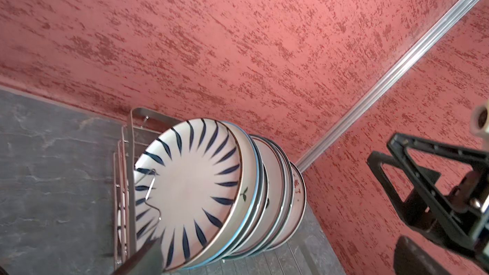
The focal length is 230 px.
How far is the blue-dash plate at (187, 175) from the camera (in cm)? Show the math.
Actual size ~ 19.7 cm
Opposite edges: (186, 121), (190, 261)
Apparent size = sqrt((190 - 186)**2 + (261 - 121)**2) = 140 px
Distance from the camera = focal length * actual size / apparent size = 230 * 19.7 / 140 = 32.4 cm
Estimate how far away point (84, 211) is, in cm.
32.8
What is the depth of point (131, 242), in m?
0.239
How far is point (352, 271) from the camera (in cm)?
77.4
